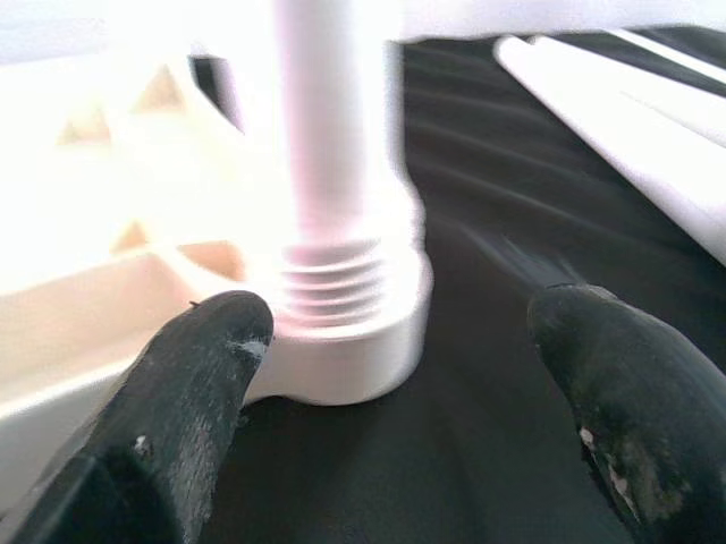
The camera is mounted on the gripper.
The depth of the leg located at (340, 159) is 11.2 cm.
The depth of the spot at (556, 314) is 8.9 cm.
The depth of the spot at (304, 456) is 13.3 cm.
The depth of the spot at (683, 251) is 20.5 cm.
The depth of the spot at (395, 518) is 12.1 cm.
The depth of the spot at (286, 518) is 12.1 cm.
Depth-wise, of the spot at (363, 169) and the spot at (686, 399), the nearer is the spot at (686, 399).
